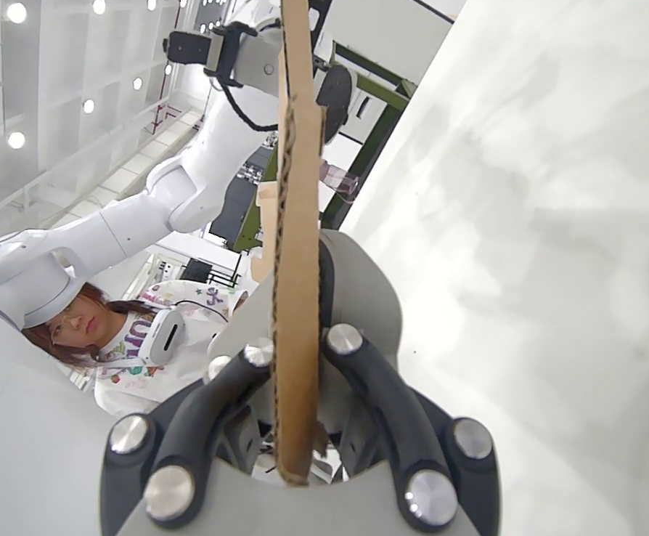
distance from camera to the point at 17,484? Round it.

0.32 m

Is the cardboard @ 295,177 more than 0.06 m from where the picture was taken?

Yes

Find the distance between the point at 592,386 and the cardboard @ 295,177. Round it.

0.21 m

Is the point at 204,0 nearer than 9 m to the camera or not?

Yes

Depth estimate for the point at 104,46, please. Round it.

4.83 m

Can you estimate how far the point at 385,204 is from the point at 292,317? Round it.

0.49 m

Please report the distance between the lens and the point at 538,259. Round it.

0.25 m

